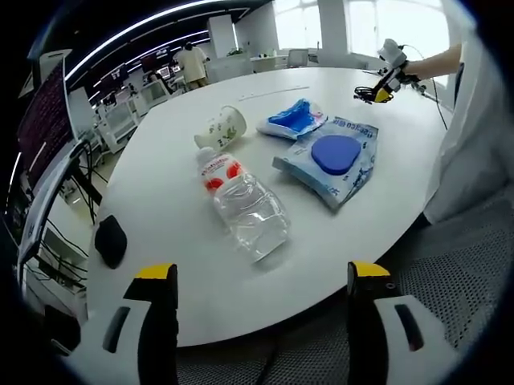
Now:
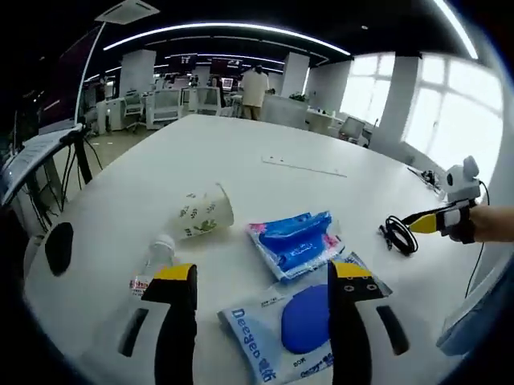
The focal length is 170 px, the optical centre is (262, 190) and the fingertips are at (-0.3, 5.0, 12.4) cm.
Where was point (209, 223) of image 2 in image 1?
[231, 130]
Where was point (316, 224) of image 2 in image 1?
[301, 107]
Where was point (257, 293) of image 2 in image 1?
[288, 152]
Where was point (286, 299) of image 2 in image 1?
[308, 150]
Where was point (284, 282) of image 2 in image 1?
[300, 139]
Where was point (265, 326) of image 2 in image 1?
[307, 165]
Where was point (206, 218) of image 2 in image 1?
[229, 126]
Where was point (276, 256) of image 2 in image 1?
[286, 127]
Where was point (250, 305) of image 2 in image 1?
[288, 155]
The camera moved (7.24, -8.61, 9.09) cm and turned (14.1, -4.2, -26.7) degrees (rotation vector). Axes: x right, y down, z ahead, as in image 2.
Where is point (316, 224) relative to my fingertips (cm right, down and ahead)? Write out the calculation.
In image 1: (301, 107)
Lens distortion: too large to triangulate
Estimated depth ≈ 23.8 cm
Right of the camera ≈ 8.0 cm
Down from the camera ≈ 4.9 cm
From the fingertips = (right, down, depth) - fingertips = (8.0, 4.9, 23.8) - (-0.3, 5.0, 12.4) = (8.3, -0.1, 11.4) cm
Between the fingers? no
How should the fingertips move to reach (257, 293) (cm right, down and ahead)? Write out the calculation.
In image 1: (288, 152)
Lens distortion: too large to triangulate
Estimated depth ≈ 16.9 cm
Right of the camera ≈ -0.6 cm
Down from the camera ≈ 11.9 cm
From the fingertips = (right, down, depth) - fingertips = (-0.6, 11.9, 16.9) - (-0.3, 5.0, 12.4) = (-0.3, 6.9, 4.5) cm
Between the fingers? no
